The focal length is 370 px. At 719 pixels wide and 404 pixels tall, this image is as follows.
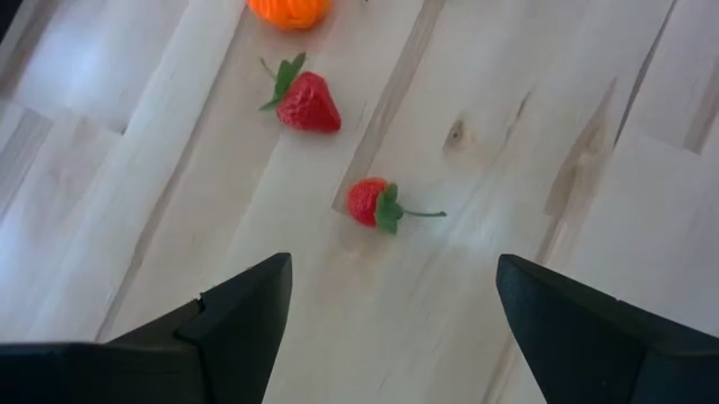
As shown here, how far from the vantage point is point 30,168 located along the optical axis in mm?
217

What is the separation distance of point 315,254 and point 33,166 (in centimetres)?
18.0

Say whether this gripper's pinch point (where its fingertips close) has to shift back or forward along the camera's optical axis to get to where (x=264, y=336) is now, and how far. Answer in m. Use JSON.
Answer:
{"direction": "back", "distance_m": 0.025}

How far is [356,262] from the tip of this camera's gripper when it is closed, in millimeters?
97

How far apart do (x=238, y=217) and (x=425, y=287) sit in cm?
11.3

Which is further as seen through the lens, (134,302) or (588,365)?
(134,302)

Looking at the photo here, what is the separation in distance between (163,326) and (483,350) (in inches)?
7.03

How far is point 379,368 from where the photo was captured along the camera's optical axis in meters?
0.200

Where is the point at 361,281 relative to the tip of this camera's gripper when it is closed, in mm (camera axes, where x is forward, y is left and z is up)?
(94, 11, -23)

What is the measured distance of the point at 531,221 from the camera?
0.201m

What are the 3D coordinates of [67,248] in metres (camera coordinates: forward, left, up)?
(0.213, 0.175, -0.025)

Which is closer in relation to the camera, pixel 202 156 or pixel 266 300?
pixel 266 300

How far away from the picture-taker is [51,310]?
211 mm

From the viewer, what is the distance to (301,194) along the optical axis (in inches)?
8.21

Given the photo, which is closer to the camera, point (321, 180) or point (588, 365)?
point (588, 365)

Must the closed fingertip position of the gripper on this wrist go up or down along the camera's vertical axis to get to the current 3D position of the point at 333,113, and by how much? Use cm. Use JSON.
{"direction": "up", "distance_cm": 6.9}

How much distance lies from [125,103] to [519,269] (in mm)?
235

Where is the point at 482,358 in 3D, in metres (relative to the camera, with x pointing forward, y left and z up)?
(0.198, -0.066, -0.084)

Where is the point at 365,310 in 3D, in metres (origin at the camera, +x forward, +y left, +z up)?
(0.203, -0.002, -0.058)

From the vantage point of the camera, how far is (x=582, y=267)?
199 mm

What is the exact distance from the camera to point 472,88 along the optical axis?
208 millimetres

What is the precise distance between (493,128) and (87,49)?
0.249 m

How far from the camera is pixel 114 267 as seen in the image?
0.693 feet

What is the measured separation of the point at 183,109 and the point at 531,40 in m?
0.208

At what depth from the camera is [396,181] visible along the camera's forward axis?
0.207m
